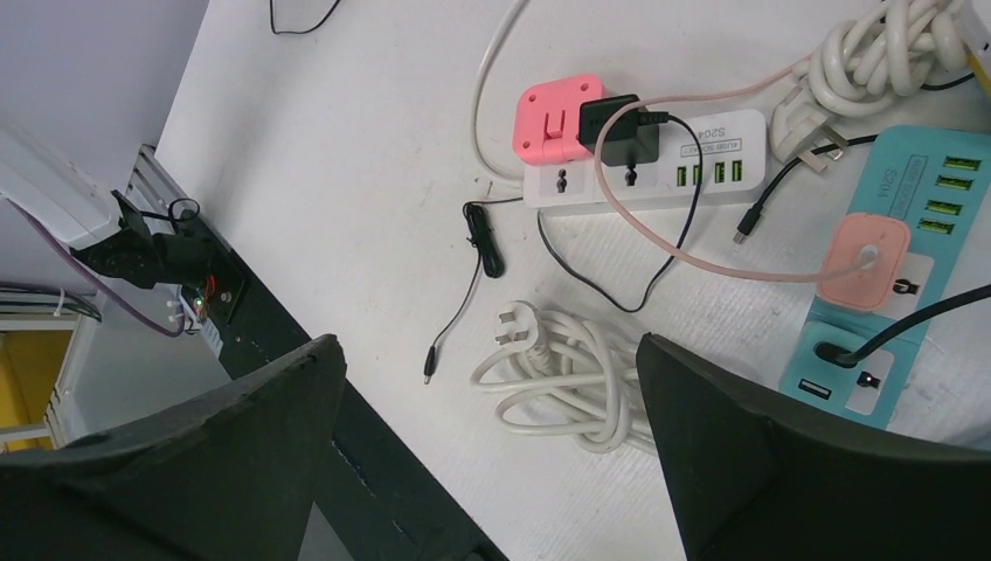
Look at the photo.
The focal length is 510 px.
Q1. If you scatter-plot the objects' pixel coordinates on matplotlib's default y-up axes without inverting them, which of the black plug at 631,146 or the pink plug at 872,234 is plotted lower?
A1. the black plug

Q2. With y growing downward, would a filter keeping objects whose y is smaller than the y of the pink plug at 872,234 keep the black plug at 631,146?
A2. yes

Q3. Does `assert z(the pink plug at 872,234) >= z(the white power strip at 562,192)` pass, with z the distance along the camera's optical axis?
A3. no

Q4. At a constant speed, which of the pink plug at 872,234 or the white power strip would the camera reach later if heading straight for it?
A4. the white power strip

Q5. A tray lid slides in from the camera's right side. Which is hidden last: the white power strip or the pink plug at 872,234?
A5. the white power strip

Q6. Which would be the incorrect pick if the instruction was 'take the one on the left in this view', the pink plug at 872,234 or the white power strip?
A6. the pink plug

